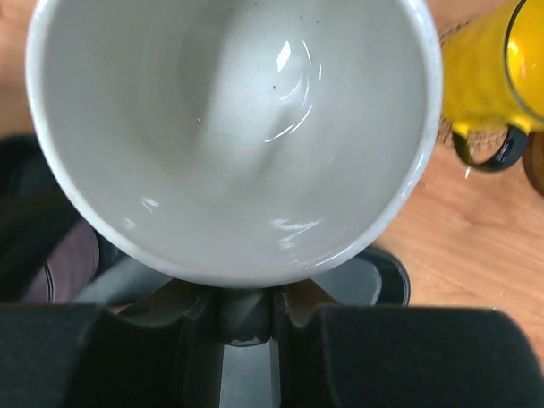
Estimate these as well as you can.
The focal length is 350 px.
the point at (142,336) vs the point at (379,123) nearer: The point at (142,336).
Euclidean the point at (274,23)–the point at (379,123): 59 millimetres.
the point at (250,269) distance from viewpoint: 90 millimetres.
